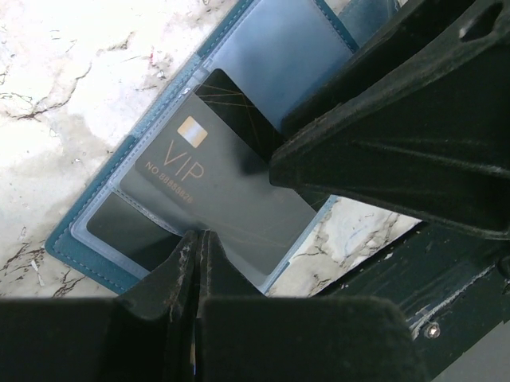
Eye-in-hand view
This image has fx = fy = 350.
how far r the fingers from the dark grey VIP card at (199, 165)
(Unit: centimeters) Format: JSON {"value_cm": 3.2}
